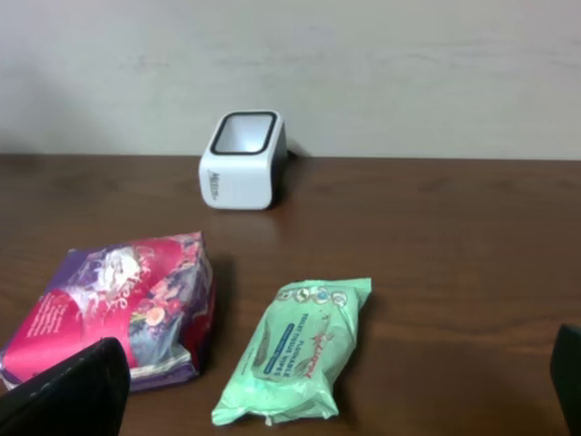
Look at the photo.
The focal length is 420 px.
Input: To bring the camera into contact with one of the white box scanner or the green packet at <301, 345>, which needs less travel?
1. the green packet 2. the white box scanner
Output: 1.
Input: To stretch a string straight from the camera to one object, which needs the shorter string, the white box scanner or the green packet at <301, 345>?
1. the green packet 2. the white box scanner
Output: 1.
